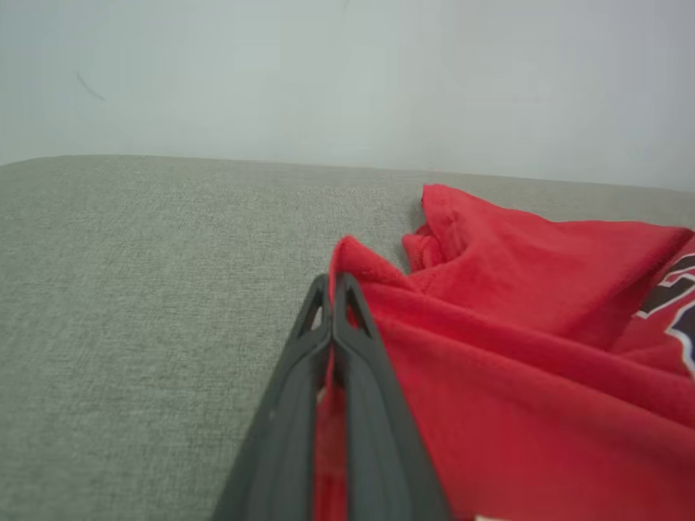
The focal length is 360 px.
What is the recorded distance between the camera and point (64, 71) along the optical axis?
396mm

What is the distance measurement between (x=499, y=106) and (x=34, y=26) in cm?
57.5

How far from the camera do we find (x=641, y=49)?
0.45m

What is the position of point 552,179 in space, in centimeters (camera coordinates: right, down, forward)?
(31.0, -12.4, 54.4)

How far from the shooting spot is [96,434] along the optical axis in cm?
11.8

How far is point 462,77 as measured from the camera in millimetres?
451

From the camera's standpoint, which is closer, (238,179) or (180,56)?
(238,179)

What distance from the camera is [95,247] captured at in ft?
0.64

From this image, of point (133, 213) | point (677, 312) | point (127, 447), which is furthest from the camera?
point (133, 213)

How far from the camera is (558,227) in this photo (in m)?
0.25

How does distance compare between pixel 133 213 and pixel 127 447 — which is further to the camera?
pixel 133 213

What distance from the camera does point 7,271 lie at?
17.5cm

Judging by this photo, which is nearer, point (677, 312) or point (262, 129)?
point (677, 312)

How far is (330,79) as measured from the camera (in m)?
0.44

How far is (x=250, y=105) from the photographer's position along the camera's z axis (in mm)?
444

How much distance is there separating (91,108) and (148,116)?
0.237 feet

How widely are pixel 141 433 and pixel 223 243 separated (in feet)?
0.38

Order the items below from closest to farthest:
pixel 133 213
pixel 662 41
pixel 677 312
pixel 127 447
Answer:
pixel 127 447, pixel 677 312, pixel 133 213, pixel 662 41

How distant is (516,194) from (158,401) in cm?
32.6

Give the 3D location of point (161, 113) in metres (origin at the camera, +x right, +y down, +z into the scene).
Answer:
(-0.240, -0.190, 0.437)

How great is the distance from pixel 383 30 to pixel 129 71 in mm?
309

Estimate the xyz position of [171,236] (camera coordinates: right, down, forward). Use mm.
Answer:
(-110, -15, 210)

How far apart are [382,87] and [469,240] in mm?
328
